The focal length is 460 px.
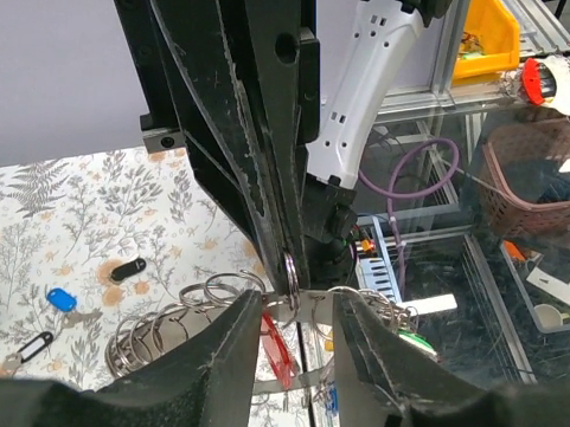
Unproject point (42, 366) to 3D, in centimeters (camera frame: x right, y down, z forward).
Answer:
(-29.5, 18.6, 55.7)

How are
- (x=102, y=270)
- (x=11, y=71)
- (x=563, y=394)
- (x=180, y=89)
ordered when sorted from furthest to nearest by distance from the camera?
(x=11, y=71) → (x=102, y=270) → (x=180, y=89) → (x=563, y=394)

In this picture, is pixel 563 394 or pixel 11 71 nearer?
pixel 563 394

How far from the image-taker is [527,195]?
25.78 inches

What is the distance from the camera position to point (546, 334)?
521 mm

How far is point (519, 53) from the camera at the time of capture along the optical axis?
84.9cm

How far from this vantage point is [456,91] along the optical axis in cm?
80.6

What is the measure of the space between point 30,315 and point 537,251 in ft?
2.211

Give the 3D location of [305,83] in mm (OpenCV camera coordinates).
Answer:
(9, -54, 195)

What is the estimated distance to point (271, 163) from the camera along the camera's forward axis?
0.156 metres

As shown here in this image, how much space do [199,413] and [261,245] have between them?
94 millimetres

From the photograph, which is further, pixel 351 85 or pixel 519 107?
pixel 519 107

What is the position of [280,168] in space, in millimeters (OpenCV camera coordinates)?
(-1, -15, 155)

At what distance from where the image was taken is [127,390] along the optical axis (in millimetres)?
69

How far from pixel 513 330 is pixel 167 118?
491mm

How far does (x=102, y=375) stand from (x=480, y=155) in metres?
0.618

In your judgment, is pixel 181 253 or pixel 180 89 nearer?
pixel 180 89

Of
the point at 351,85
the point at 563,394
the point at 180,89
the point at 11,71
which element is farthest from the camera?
the point at 11,71

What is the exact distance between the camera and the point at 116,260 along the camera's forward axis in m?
0.645

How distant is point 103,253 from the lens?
2.147ft

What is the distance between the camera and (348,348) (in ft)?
0.327

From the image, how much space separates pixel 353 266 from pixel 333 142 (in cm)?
18.0

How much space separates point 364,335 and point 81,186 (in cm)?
72.8
